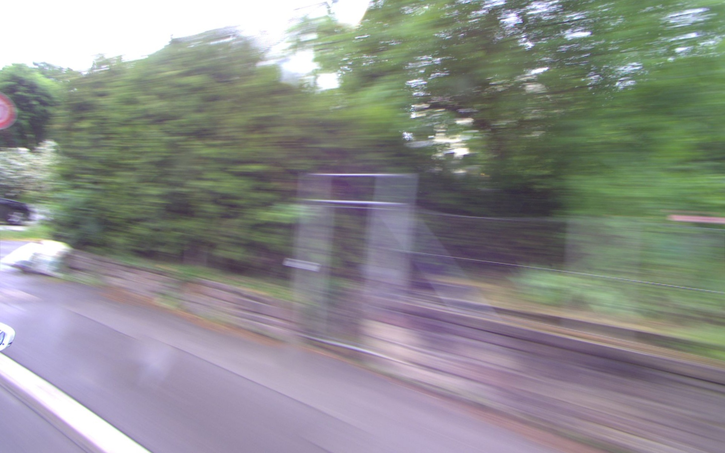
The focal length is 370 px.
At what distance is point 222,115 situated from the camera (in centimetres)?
553

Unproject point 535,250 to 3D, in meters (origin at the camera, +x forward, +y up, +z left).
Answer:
(9.21, -0.32, -4.24)

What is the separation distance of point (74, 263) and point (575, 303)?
8.94 m

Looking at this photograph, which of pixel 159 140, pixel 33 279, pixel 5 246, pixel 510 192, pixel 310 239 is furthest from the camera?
pixel 5 246

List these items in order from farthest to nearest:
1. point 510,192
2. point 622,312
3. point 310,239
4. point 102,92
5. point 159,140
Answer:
1. point 510,192
2. point 102,92
3. point 159,140
4. point 622,312
5. point 310,239

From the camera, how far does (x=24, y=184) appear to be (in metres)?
16.9

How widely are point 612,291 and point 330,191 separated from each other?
4.61 meters

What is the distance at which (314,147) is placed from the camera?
5169mm

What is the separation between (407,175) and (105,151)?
5.56 m

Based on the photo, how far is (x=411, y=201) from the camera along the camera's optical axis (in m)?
7.86

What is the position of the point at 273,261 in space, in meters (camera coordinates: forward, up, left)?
(5.09, -0.33, 1.23)

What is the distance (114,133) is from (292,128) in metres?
3.62

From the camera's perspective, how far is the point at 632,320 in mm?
5068

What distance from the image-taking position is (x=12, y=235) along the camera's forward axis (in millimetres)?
11043

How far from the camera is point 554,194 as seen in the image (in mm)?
9356

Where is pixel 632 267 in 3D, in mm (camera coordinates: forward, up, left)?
(5669, -453, -4082)

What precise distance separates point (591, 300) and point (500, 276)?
3205mm

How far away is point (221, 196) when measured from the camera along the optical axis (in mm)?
5639

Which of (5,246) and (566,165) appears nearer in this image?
(566,165)

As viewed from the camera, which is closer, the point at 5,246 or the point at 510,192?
the point at 510,192

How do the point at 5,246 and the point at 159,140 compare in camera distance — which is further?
the point at 5,246

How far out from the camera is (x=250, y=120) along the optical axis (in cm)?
527

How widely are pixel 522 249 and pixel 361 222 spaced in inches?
188
